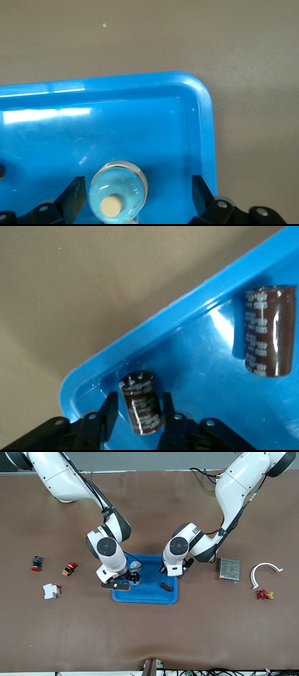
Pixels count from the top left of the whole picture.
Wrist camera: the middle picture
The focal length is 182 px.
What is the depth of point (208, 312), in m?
0.143
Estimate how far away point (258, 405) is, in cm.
16.2
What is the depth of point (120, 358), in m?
0.129
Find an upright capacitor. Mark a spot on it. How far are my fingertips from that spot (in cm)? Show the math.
Where the fingertips would meet: at (139, 408), depth: about 16.4 cm
Upright capacitor: at (142, 407), depth: about 13.9 cm
Ahead = object depth - fingertip depth = 13.9 - 16.4 = -2.5 cm
Right of the fingertips: about 0.4 cm
Down from the fingertips: about -1.0 cm
Straight-line distance = sqrt(ahead^2 + right^2 + down^2) = sqrt((-2.5)^2 + 0.4^2 + (-1.0)^2) = 2.7 cm
